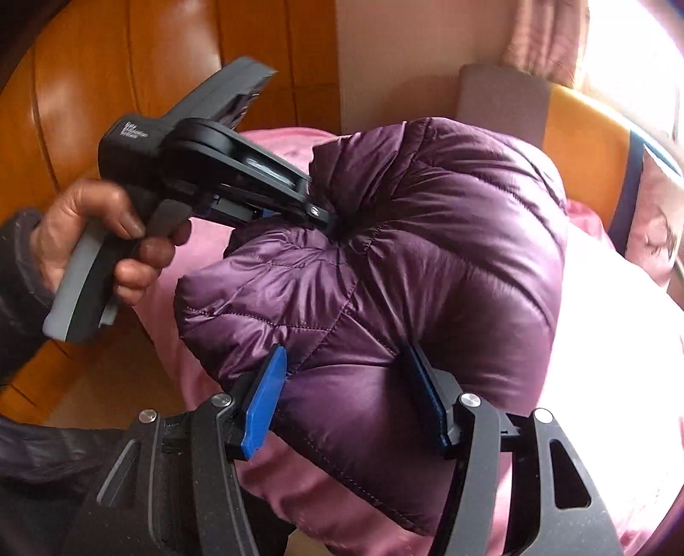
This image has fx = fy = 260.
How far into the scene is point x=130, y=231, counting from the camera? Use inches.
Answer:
about 4.4 in
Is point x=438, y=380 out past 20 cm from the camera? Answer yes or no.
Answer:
no
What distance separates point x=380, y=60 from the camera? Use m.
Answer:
about 1.036 m
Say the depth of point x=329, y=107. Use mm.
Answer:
about 1367 mm
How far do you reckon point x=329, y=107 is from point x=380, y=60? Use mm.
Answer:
about 453 mm
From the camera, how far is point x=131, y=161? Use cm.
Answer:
about 10.4 cm
